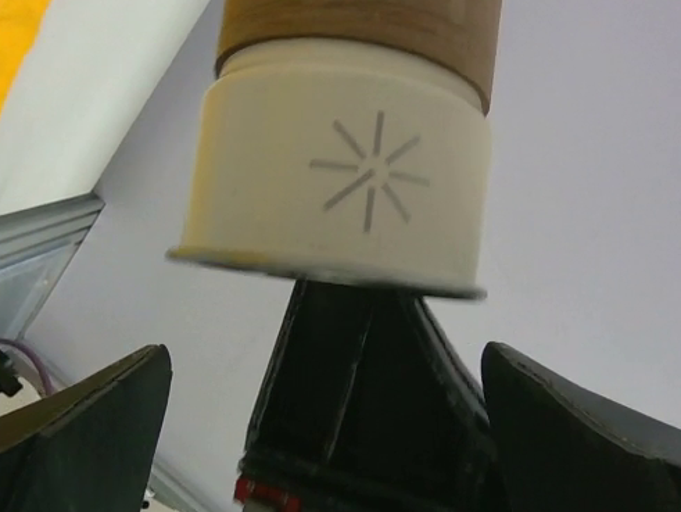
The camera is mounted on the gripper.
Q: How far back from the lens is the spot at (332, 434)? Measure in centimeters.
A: Around 15.3 cm.
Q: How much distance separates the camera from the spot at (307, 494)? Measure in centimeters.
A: About 14.3 cm from the camera.
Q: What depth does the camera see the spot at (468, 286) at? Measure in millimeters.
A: Its depth is about 125 mm.
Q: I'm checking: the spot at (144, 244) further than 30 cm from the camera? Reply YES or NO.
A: YES
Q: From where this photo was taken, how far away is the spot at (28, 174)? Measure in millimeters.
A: Estimated at 518 mm.
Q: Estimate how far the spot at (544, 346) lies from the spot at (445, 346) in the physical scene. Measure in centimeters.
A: Roughly 53.0 cm in a straight line.
